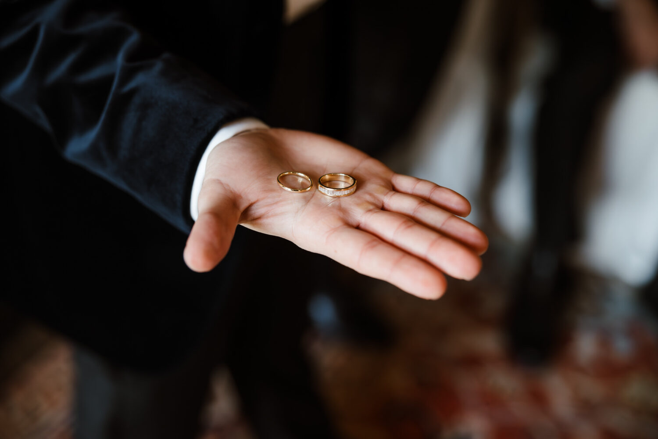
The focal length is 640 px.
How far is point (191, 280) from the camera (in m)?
0.43
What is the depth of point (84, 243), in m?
0.41
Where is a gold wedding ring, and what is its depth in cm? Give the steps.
Position in the image: (337, 184)
Edges: (318, 184), (356, 185)
Size in pixels = √((356 − 318)² + (185 − 184)²) = 38 px
Physical size ≈ 2.2 cm
Depth = focal length × physical size ÷ size in pixels = 640 × 2.2 ÷ 38 = 37.1 cm
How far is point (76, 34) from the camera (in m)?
0.35
